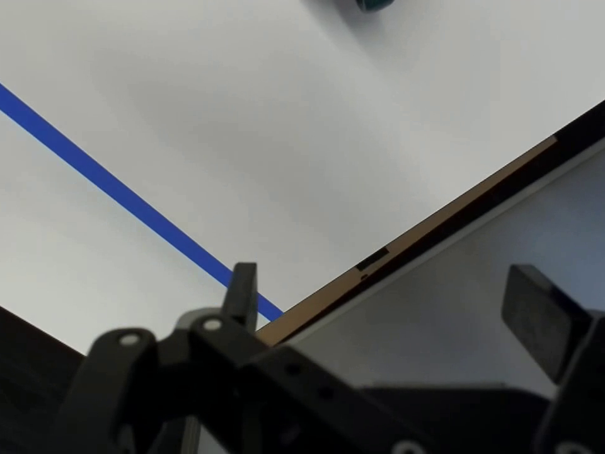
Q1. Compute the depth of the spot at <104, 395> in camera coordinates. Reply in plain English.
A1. The photo places the spot at <104, 395> at a depth of 89 millimeters.

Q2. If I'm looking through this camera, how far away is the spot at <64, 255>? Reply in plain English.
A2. The distance between the camera and the spot at <64, 255> comes out to 549 millimeters.

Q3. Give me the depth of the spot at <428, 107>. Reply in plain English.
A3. From the lens, the spot at <428, 107> is about 460 millimeters away.

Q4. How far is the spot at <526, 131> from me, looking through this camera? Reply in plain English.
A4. The camera sees the spot at <526, 131> at a depth of 479 millimeters.

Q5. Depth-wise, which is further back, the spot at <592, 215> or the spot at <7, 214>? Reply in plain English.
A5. Seen from the camera, of the spot at <592, 215> and the spot at <7, 214> the further one is the spot at <592, 215>.

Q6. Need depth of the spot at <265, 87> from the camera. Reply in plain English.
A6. The camera is separated from the spot at <265, 87> by 444 millimeters.

